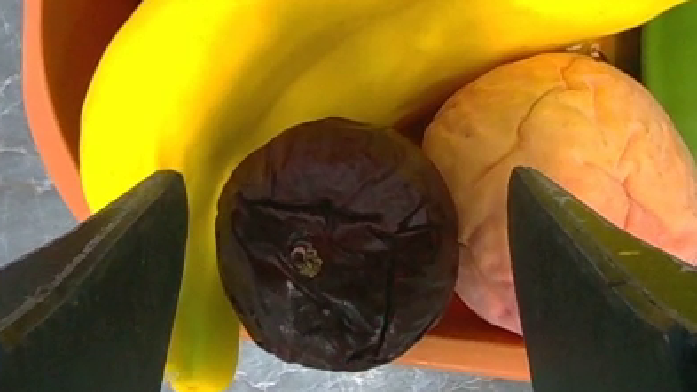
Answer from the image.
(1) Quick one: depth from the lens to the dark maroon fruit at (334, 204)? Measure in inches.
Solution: Roughly 5.7 inches.
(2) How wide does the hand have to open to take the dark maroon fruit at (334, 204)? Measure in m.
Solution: The dark maroon fruit at (334, 204): about 0.047 metres.
